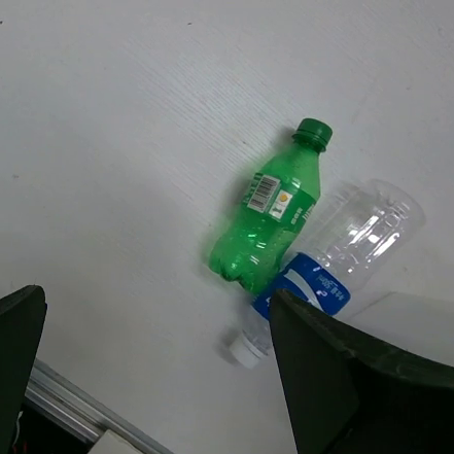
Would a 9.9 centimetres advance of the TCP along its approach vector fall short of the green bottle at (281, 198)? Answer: Yes
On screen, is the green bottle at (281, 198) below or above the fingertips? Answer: Above
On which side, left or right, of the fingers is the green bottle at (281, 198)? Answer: Right
